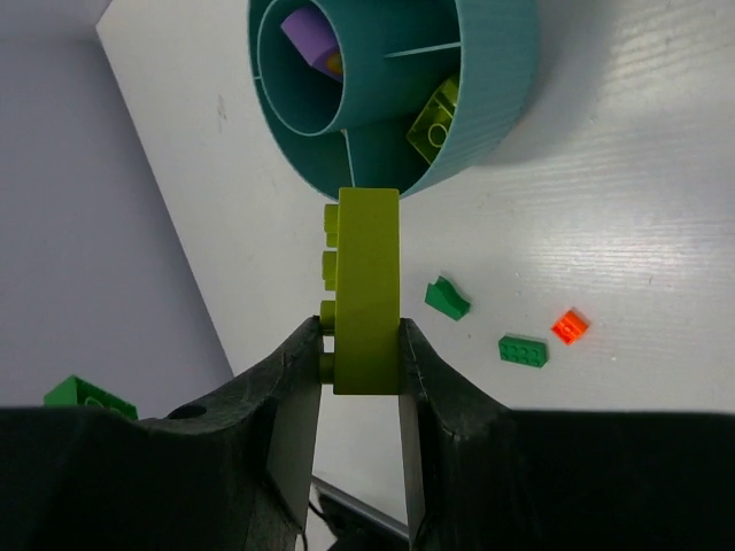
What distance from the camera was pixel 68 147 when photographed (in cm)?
62.4

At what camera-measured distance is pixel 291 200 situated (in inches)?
17.75

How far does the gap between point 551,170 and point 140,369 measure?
26.18 inches

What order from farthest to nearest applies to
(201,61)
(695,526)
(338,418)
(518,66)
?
(338,418) → (201,61) → (518,66) → (695,526)

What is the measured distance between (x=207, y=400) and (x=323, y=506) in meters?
0.677

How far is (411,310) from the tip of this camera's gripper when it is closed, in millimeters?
247

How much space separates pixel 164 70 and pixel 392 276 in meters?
0.522

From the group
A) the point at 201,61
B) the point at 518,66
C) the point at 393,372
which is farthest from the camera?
the point at 201,61

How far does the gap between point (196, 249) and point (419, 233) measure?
1.395ft

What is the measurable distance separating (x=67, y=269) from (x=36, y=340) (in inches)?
4.03

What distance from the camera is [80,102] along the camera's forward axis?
2.082 feet

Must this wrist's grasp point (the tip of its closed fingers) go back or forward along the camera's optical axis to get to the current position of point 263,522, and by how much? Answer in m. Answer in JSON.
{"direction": "back", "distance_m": 0.074}

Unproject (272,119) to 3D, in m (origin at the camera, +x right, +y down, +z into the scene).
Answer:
(-0.064, -0.094, 0.277)

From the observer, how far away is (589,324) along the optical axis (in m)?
0.285

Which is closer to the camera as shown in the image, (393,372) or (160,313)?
(393,372)

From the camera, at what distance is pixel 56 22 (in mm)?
564

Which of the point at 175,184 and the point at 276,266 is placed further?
the point at 175,184

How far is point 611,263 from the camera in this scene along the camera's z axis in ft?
0.858

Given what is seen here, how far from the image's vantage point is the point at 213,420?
6.9 cm

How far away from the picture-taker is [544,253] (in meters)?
0.287

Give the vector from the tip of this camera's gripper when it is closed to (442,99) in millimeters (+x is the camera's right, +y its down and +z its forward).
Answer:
(41, -111, 90)

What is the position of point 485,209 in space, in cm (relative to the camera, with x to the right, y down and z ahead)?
(7.4, -4.3, 30.6)

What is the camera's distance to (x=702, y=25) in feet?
0.644

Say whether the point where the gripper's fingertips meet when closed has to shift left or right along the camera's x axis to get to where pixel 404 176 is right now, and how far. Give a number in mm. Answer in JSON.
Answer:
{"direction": "right", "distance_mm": 22}

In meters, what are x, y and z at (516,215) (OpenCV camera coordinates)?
(0.090, -0.037, 0.292)

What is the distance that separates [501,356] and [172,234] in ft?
1.914

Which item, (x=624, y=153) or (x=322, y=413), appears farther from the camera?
(x=322, y=413)
